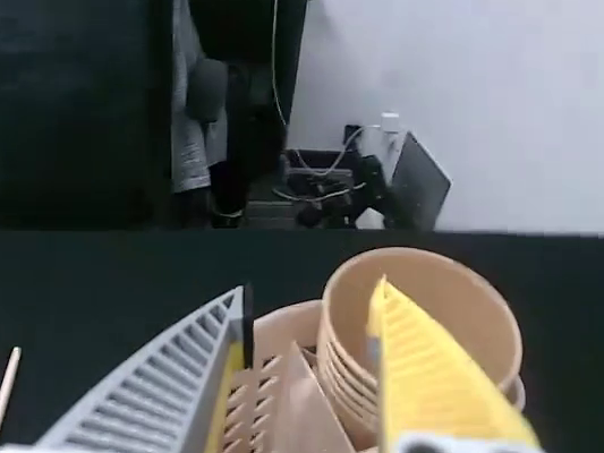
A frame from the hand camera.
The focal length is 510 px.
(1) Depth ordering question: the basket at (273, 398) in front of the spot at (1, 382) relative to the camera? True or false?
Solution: True.
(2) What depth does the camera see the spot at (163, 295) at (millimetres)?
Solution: Looks like 435 millimetres.
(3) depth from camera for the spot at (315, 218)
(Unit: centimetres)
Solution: The camera is 159.2 centimetres from the spot at (315, 218).
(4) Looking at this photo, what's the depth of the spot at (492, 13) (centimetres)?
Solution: About 108.8 centimetres.
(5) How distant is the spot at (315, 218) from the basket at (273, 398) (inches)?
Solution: Close to 52.6 inches.
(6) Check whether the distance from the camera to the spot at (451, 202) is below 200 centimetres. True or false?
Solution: True.
